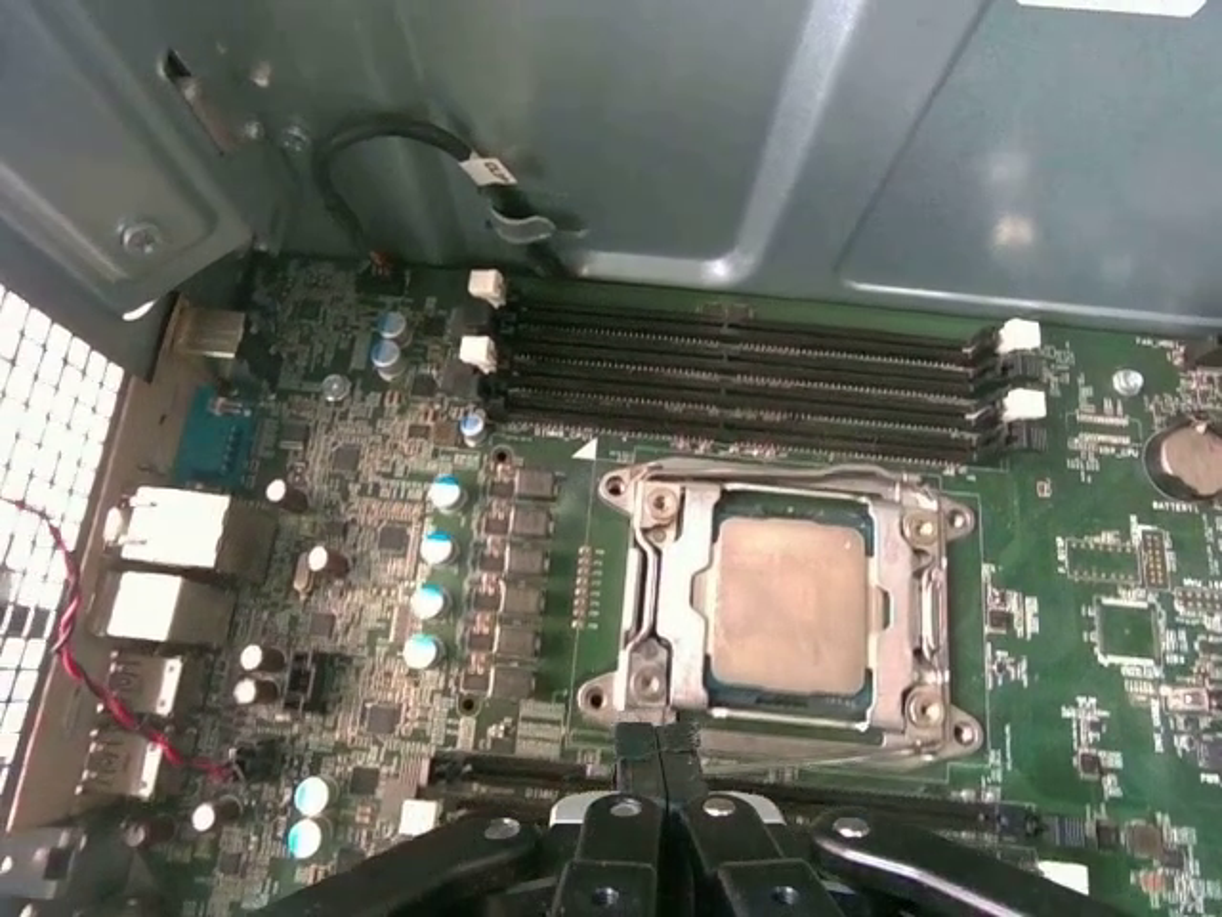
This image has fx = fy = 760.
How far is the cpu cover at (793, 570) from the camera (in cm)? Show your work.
Physical size ≈ 6.6 cm
Opposite edges: (779, 722), (804, 469)
Size in pixels = √((804 - 779)² + (722 - 469)²) = 254 px
Distance = focal length × physical size / size in pixels = 760 × 6.6 / 254 = 19.7 cm
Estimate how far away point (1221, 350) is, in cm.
21.7
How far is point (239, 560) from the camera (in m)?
0.184
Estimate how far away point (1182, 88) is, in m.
0.143
